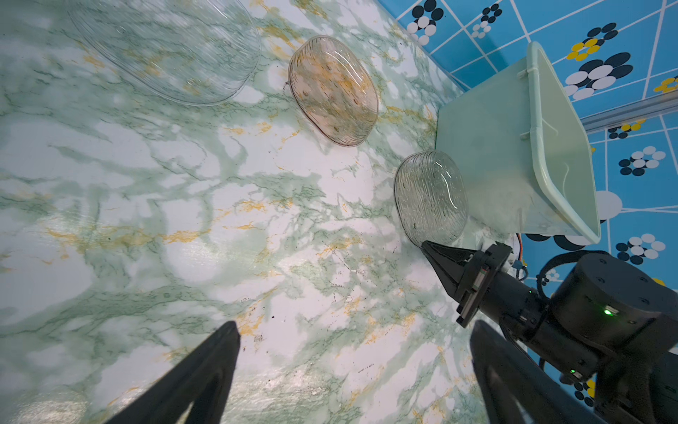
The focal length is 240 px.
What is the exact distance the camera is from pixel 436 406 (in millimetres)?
410

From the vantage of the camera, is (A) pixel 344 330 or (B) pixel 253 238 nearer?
(B) pixel 253 238

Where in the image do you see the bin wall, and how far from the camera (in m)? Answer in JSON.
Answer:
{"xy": [488, 146], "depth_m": 0.405}

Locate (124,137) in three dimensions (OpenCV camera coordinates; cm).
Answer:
(-20.5, -5.3, 21.4)

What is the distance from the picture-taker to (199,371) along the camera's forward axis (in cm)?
7.3

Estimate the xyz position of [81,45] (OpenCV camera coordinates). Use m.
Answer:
(-0.234, -0.125, 0.206)

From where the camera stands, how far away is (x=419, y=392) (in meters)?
0.391

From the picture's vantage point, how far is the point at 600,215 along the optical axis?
0.660 m

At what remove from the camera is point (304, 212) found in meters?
0.311

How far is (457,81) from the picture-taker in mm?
663

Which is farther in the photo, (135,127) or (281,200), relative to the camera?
(281,200)

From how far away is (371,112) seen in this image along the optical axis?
1.355 ft

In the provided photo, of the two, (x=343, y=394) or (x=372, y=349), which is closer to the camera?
(x=343, y=394)

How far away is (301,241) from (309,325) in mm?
98

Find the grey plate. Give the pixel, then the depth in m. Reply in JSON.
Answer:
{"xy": [430, 198], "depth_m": 0.482}

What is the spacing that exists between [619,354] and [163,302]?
40.9 cm

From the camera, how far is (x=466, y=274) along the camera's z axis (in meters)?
0.290

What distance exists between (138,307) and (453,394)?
0.510 meters

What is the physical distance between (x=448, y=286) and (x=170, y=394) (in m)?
0.316
